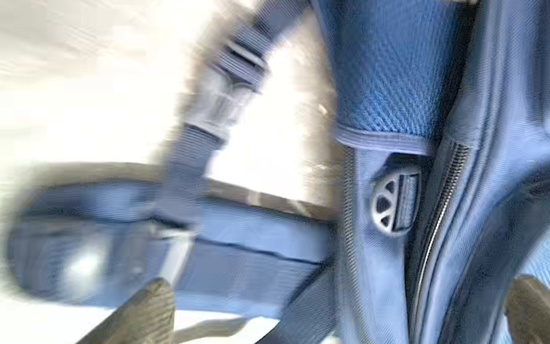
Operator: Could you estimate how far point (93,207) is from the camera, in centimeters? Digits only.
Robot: 17.5
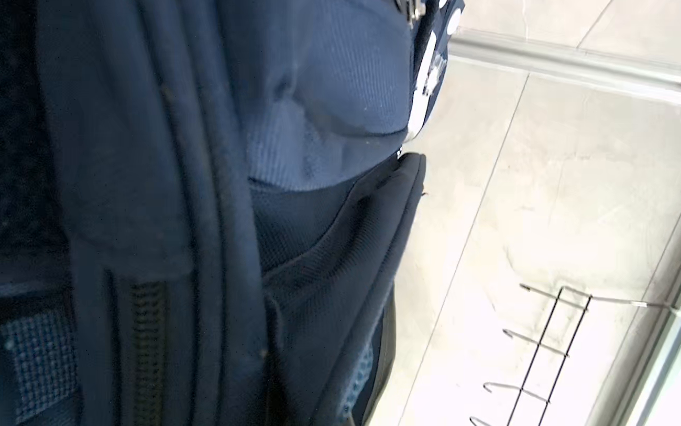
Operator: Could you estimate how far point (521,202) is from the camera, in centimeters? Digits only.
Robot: 62.2
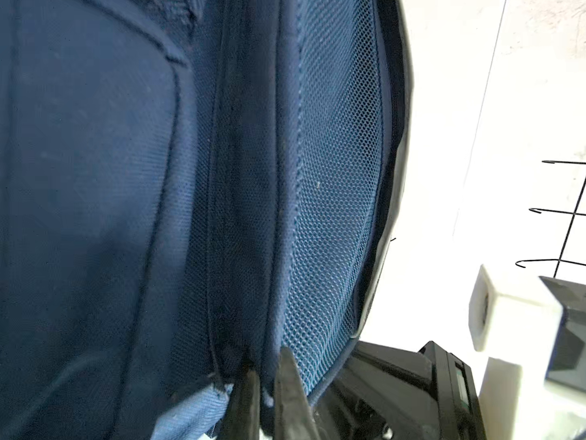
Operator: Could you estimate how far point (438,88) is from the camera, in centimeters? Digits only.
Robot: 55.0
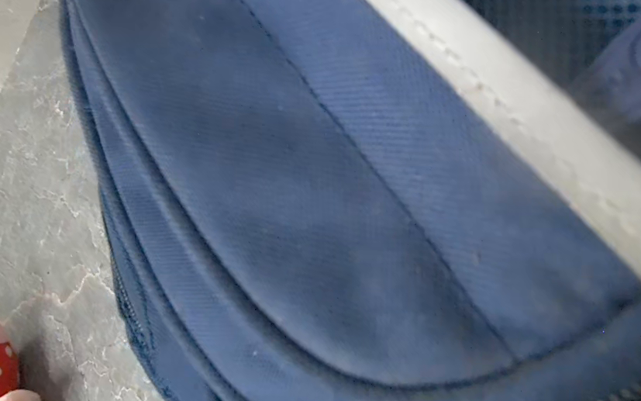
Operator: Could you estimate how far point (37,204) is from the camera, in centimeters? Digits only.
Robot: 49.0
